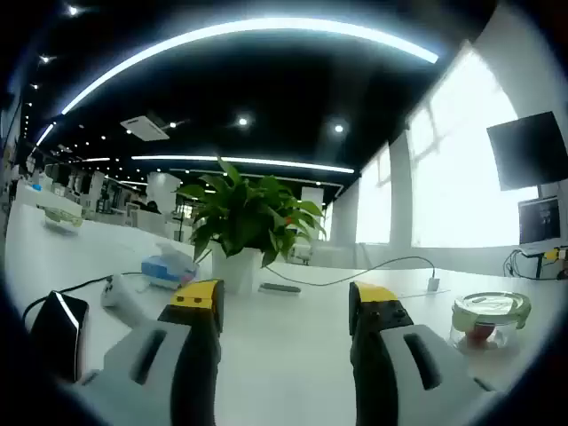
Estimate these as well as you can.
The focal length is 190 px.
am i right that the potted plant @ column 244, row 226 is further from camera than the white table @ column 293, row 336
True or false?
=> True
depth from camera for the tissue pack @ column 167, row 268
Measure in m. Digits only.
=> 0.32
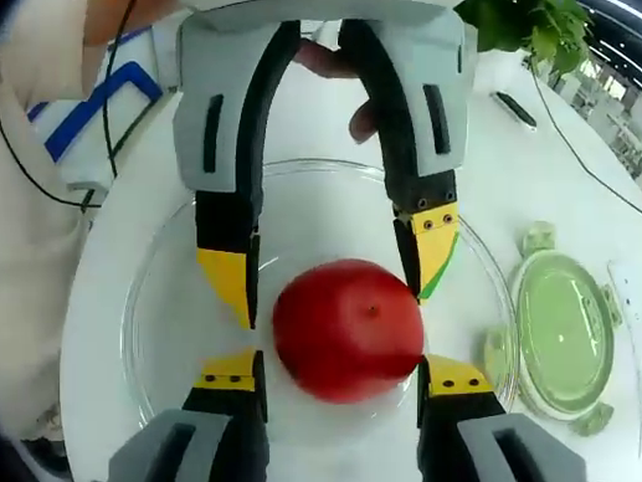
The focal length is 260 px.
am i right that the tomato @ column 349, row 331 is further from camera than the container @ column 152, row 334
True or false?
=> False
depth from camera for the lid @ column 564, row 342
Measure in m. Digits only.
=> 0.14
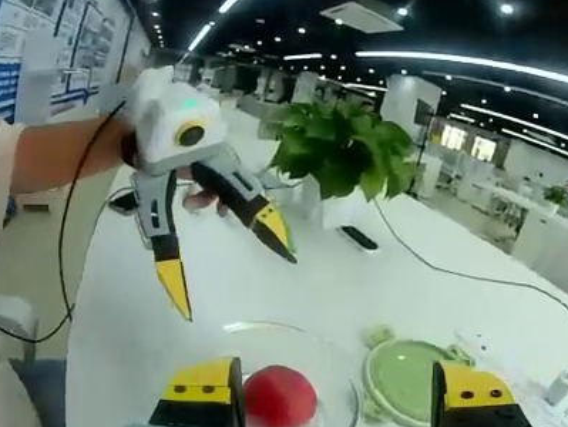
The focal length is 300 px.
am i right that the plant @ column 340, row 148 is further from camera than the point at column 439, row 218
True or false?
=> False
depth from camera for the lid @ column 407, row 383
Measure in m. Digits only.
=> 0.32
